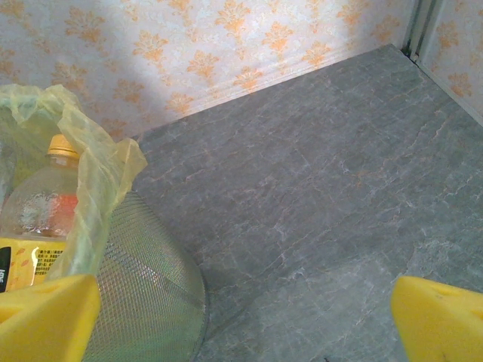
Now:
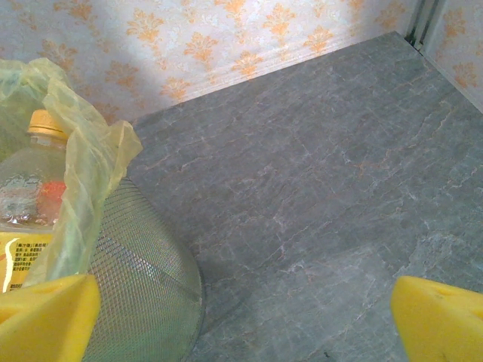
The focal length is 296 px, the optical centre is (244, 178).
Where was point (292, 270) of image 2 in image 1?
[292, 277]
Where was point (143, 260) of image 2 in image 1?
[147, 267]
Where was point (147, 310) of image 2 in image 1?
[152, 314]
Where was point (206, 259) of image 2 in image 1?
[209, 268]
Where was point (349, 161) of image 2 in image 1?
[347, 170]
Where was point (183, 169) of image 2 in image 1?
[187, 180]
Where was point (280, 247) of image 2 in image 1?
[281, 255]
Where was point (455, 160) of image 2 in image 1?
[451, 168]
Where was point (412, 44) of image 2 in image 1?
[408, 56]
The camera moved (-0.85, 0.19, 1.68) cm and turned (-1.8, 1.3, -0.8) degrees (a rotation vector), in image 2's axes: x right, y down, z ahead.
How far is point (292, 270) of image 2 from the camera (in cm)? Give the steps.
Match in image 1: (292, 277)
Lens distortion: small
Corrected for the turn = (292, 277) rotated by (1.8, -1.3, 0.8) degrees = (283, 267)
Disparity in x = 283 - 292 = -9 px, too small to triangulate
Depth by eye ≈ 38.2 cm
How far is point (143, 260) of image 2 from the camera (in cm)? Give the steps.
Match in image 1: (147, 267)
Lens distortion: small
Corrected for the turn = (147, 267) rotated by (1.8, -1.3, 0.8) degrees = (139, 256)
Disparity in x = 139 - 143 = -4 px, too small to triangulate
Depth by eye ≈ 22.3 cm
